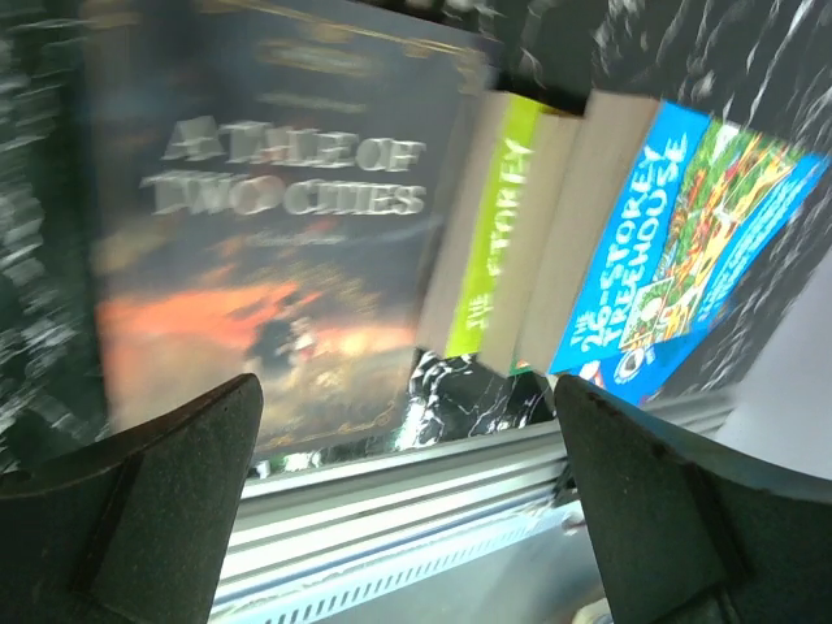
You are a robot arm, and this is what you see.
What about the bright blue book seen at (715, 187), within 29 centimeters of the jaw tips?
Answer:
yes
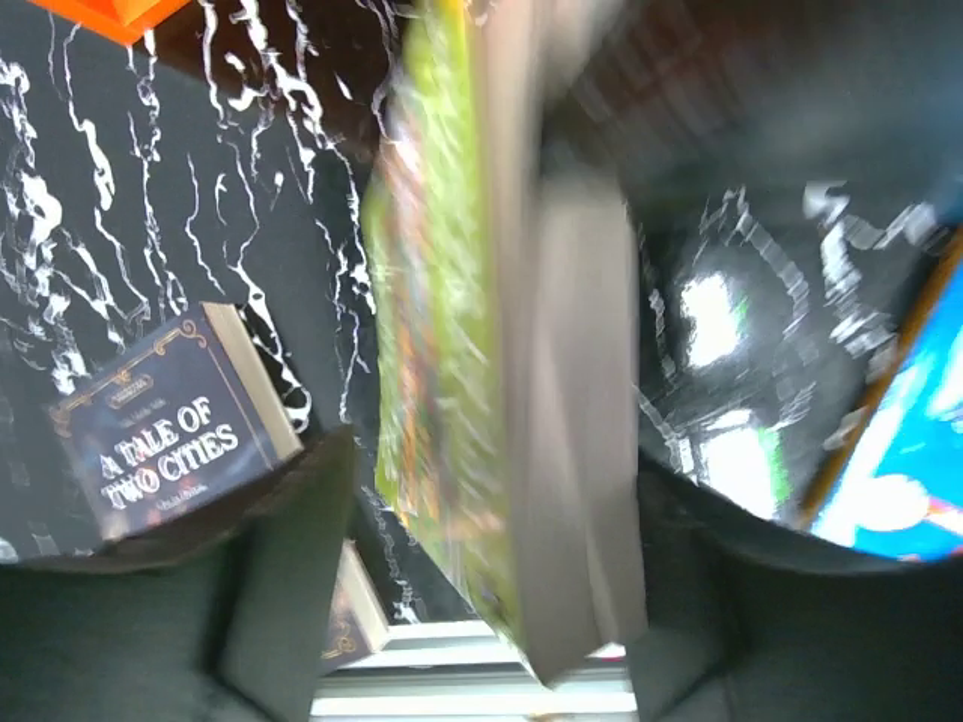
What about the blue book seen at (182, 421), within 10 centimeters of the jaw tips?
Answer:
no
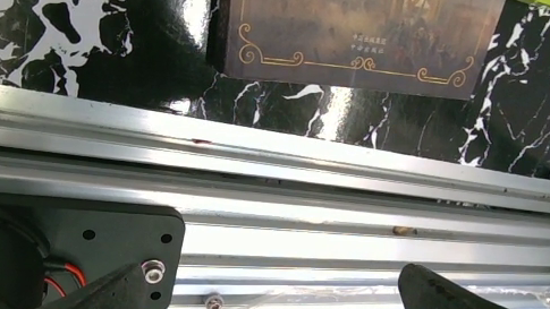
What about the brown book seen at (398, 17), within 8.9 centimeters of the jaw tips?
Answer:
no
